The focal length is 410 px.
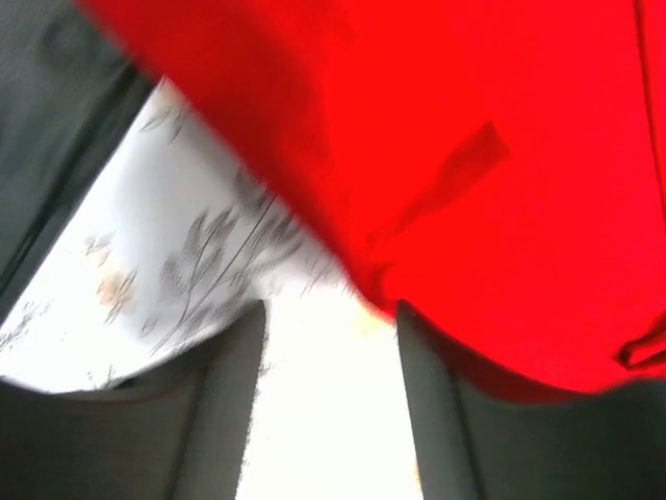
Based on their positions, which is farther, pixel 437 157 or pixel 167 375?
pixel 437 157

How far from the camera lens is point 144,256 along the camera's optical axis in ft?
0.414

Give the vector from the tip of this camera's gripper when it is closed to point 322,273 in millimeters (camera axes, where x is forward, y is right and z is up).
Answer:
(6, -3, 12)

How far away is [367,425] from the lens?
0.692ft

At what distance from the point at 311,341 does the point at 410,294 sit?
46 mm

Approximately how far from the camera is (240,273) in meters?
0.142

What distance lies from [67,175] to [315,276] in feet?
0.279

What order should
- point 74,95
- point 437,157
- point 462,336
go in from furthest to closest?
point 462,336
point 437,157
point 74,95

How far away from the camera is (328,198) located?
133mm

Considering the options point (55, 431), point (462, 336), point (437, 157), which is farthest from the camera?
point (462, 336)

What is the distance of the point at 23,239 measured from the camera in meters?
0.111

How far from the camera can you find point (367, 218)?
142mm

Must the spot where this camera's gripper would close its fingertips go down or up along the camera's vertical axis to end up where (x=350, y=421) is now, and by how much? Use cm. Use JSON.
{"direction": "down", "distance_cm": 6.4}

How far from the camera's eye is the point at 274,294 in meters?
0.151

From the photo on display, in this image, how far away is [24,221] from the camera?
109 millimetres

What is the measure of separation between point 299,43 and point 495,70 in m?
0.073

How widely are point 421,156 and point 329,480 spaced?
177mm

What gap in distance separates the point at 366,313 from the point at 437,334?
69mm

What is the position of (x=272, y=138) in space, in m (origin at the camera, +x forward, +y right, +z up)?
(0.120, -0.018, 0.034)

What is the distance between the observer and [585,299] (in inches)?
9.10

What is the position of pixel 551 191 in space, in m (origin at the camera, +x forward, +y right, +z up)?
(0.181, 0.097, 0.028)

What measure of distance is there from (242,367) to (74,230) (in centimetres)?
6.4

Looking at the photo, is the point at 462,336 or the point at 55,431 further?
the point at 462,336

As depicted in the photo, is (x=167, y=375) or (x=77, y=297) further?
(x=77, y=297)

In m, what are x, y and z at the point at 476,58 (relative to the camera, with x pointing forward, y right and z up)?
(0.138, 0.048, 0.066)

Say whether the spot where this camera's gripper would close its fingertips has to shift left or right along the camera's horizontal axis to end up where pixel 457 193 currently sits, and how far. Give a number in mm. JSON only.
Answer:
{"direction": "right", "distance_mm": 49}

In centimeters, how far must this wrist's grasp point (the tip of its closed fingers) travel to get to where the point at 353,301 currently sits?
2.1
